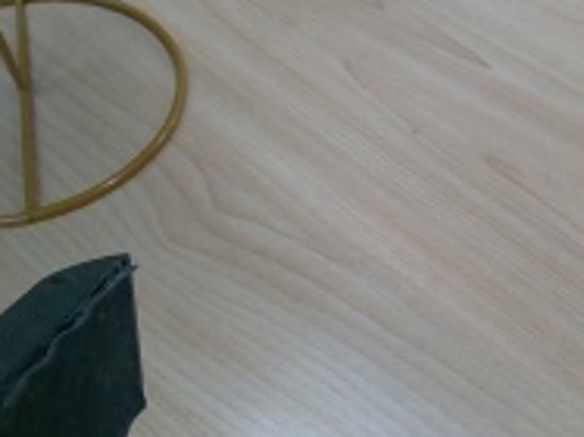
1. How far back from the lens is pixel (60,422)? Answer in mm. Reply in plain English.
From the viewpoint of this photo, pixel (60,422) is 76 mm away.
2. Where along the depth axis is pixel (201,54), counting from the camera? Answer in mm. Reply in plain English.
The depth of pixel (201,54) is 362 mm.
3. Which lies at a shorter distance from the camera: pixel (145,210) or pixel (73,397)? Reply in plain English.
Of pixel (145,210) and pixel (73,397), the lower depth value goes to pixel (73,397).
4. Am I right that pixel (363,201) is closer to the camera than pixel (348,17), or not? (Y/N)
Y
5. Camera distance of pixel (363,135)? Answer in mm. Reply in plain English.
Pixel (363,135) appears at a camera distance of 326 mm.
6. Estimate the real-world distance between pixel (363,135) and pixel (363,201). Answer in mm. Reply in plain English.
Pixel (363,201) lies at a distance from pixel (363,135) of about 40 mm.
